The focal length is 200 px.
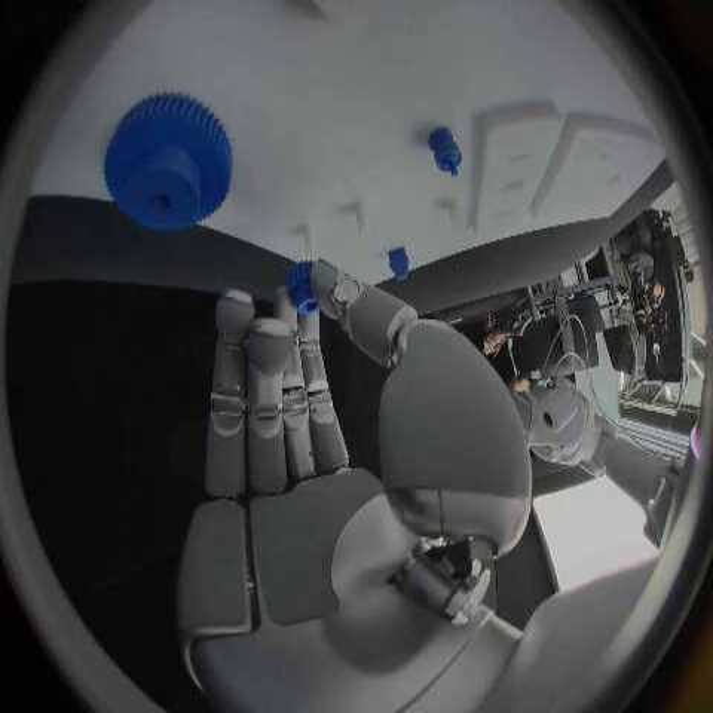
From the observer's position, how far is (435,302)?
1.612 feet

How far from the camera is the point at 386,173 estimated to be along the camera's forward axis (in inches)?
3.95

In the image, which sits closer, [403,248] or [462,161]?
[462,161]

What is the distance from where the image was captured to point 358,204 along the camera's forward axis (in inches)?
4.89

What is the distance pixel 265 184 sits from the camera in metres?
0.091

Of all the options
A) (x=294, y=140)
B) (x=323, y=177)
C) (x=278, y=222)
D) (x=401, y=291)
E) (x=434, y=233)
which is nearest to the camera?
(x=294, y=140)

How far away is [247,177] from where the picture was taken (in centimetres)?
8.2

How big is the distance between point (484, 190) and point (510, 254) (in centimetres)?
20.5

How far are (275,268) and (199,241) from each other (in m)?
0.081

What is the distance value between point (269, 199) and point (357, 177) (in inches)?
2.13

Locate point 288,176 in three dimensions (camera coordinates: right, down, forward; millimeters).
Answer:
(-34, -79, 90)

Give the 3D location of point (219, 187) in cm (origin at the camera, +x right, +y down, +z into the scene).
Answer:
(-6.0, -6.2, 6.8)

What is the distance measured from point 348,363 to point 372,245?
81.3 centimetres

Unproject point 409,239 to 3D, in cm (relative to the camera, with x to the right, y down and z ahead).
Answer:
(5.8, -9.1, 18.0)

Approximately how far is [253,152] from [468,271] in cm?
33.5

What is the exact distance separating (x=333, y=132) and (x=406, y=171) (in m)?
0.051

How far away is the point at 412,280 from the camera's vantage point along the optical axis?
0.303 meters

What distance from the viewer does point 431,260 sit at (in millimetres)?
235

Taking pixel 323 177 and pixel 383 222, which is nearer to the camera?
pixel 323 177

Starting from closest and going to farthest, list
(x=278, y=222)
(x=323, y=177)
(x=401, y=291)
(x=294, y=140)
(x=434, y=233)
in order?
1. (x=294, y=140)
2. (x=323, y=177)
3. (x=278, y=222)
4. (x=434, y=233)
5. (x=401, y=291)

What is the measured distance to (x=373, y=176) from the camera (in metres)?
0.102

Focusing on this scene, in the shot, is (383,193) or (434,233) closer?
(383,193)

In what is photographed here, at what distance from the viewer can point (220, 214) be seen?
0.099 metres
